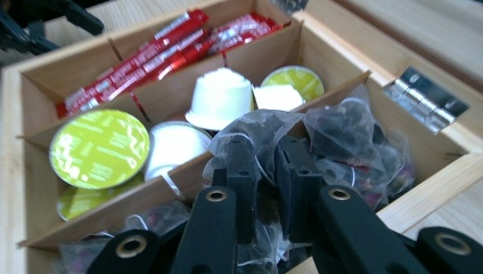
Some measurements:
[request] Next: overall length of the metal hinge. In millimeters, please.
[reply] 37 mm.
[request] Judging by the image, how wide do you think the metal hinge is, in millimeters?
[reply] 21 mm.
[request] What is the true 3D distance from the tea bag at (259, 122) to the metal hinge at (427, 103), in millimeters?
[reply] 106 mm.
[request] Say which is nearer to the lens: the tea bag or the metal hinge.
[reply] The tea bag.
